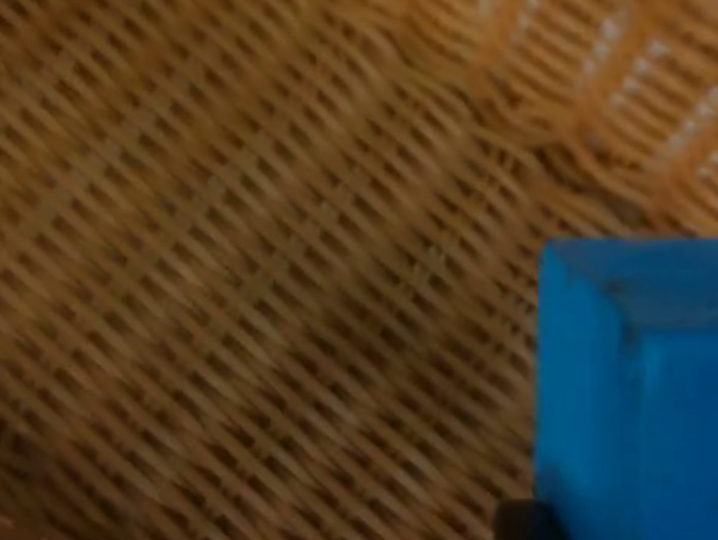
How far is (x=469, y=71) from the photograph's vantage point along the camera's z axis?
0.224 meters

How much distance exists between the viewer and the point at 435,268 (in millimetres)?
216

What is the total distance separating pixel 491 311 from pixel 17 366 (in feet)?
0.348

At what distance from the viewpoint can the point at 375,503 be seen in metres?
0.202

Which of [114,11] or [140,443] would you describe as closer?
[140,443]

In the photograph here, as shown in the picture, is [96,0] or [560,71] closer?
[560,71]

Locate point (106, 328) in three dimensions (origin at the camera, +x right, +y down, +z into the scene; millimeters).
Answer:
(-56, 13, 212)

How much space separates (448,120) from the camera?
22.6 cm

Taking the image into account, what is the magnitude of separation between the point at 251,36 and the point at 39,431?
10.5cm

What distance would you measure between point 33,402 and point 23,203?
0.152ft

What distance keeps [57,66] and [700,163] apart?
0.492ft

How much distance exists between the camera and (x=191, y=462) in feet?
0.671

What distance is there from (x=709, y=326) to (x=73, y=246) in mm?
168

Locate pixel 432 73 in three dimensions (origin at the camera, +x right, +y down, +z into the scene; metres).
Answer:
(0.018, -0.047, 0.229)

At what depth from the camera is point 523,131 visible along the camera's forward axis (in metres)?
0.223

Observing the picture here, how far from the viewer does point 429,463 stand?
20.3 cm

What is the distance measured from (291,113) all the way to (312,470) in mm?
85

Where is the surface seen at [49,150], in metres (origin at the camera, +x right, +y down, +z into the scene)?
(-0.072, -0.028, 0.226)

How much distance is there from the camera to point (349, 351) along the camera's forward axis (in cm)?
21.1

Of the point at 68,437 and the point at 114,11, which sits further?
the point at 114,11

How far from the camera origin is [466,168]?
0.223 m
